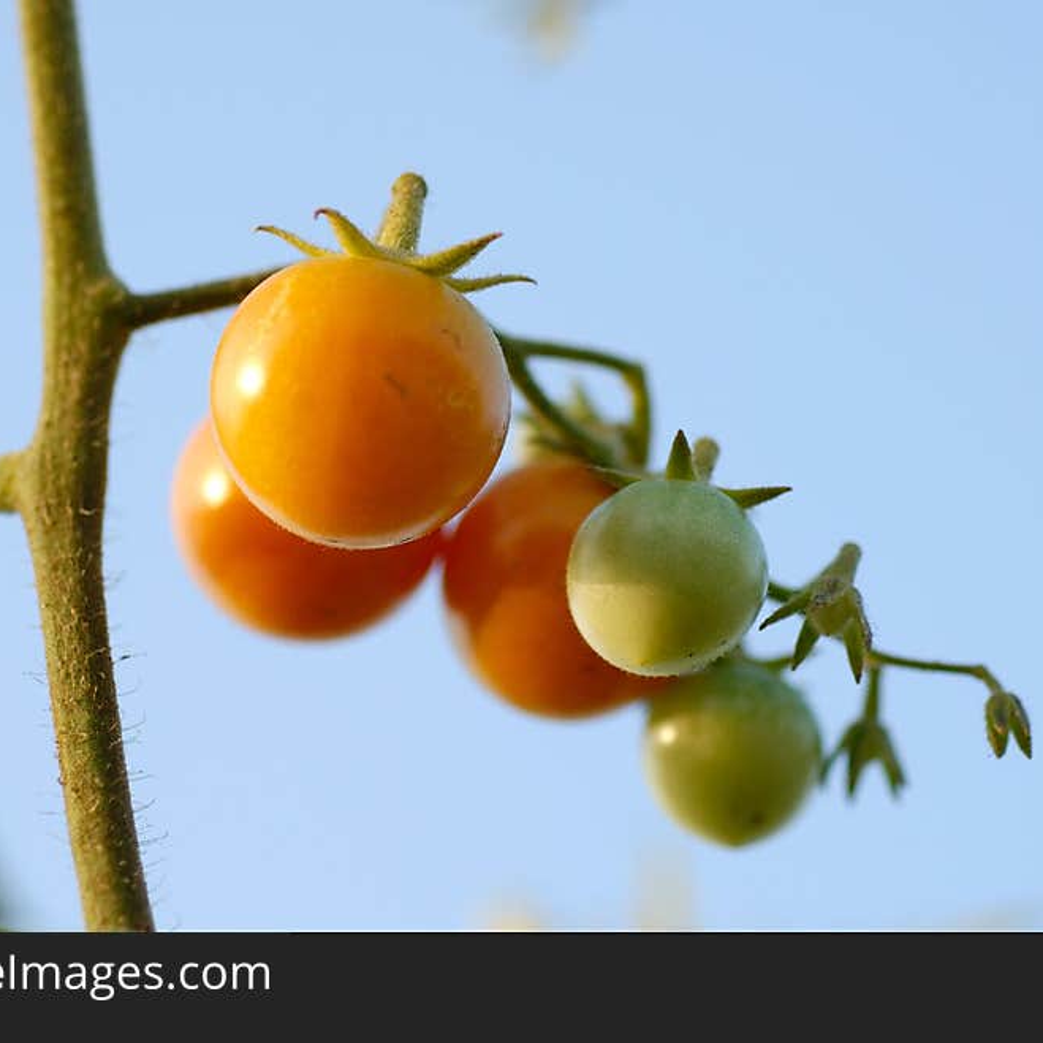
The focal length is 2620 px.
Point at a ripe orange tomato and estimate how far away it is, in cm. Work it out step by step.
Pixel: (358, 399)
Edges: (222, 336), (494, 462)
Span in pixels = sqrt((494 - 222)^2 + (462 - 336)^2) = 300 px
Real span ≈ 2.5 cm
Distance = focal length * real span / span in pixels = 2620 * 2.5 / 300 = 21.8 cm
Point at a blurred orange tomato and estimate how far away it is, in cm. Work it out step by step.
Pixel: (282, 557)
Edges: (171, 504), (390, 608)
Span in pixels = sqrt((390 - 171)^2 + (608 - 504)^2) = 242 px
Real span ≈ 2.5 cm
Distance = focal length * real span / span in pixels = 2620 * 2.5 / 242 = 27.1 cm
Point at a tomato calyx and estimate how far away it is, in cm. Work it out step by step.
Pixel: (402, 239)
Edges: (257, 227), (535, 280)
Span in pixels = sqrt((535 - 257)^2 + (280 - 227)^2) = 283 px
Real span ≈ 2.4 cm
Distance = focal length * real span / span in pixels = 2620 * 2.4 / 283 = 22.2 cm
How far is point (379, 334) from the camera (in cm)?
21.5
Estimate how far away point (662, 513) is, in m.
0.214
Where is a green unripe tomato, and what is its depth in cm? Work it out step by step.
Pixel: (665, 576)
Edges: (584, 638), (746, 518)
Span in pixels = sqrt((746 - 584)^2 + (638 - 518)^2) = 202 px
Real span ≈ 1.6 cm
Distance = focal length * real span / span in pixels = 2620 * 1.6 / 202 = 20.8 cm
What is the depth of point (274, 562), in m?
0.266
